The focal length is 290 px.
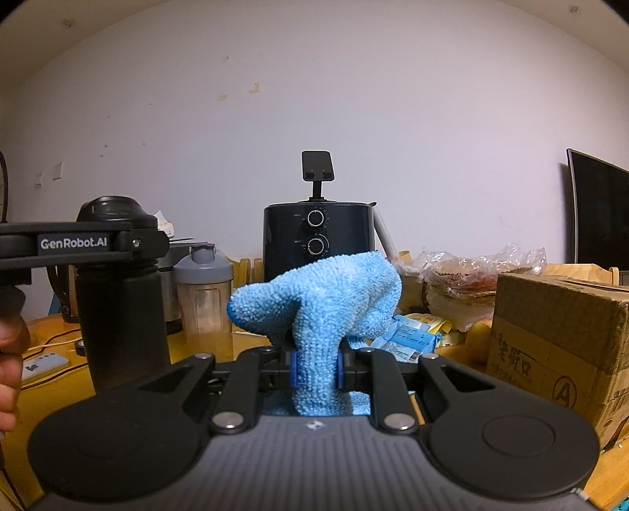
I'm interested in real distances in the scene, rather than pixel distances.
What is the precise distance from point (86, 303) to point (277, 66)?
1.17 m

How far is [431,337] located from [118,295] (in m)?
0.45

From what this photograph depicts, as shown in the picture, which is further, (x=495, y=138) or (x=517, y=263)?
(x=495, y=138)

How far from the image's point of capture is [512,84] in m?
0.90

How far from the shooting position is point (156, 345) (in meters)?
0.19

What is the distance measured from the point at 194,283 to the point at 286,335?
0.30m

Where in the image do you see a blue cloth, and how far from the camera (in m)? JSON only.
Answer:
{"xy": [319, 307], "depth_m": 0.106}

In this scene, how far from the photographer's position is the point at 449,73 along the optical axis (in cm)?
93.0

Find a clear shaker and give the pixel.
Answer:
[205, 295]

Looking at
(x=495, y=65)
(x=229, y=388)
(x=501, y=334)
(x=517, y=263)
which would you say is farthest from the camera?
(x=495, y=65)

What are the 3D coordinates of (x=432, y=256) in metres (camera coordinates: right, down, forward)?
(0.288, -0.019, 0.665)

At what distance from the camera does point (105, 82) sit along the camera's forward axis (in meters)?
1.02

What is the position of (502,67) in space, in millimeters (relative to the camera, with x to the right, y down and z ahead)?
(878, -912, 898)

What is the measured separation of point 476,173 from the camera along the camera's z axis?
0.97m

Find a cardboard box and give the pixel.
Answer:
[558,346]

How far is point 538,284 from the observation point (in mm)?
245

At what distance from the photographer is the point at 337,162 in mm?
1002

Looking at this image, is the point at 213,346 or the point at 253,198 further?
the point at 253,198

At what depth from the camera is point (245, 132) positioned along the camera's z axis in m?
1.01
